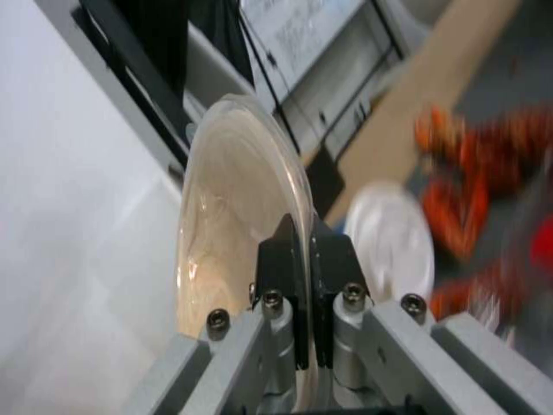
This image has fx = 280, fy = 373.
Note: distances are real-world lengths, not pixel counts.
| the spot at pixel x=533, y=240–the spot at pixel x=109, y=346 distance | 0.59 m. |
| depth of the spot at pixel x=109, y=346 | 0.49 m. |
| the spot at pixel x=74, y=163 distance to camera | 0.46 m. |
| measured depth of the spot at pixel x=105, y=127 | 0.47 m. |
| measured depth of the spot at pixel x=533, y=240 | 0.22 m. |
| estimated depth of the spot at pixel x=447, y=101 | 0.47 m. |
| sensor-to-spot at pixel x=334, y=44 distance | 2.88 m. |
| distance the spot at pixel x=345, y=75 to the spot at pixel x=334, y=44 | 0.26 m. |
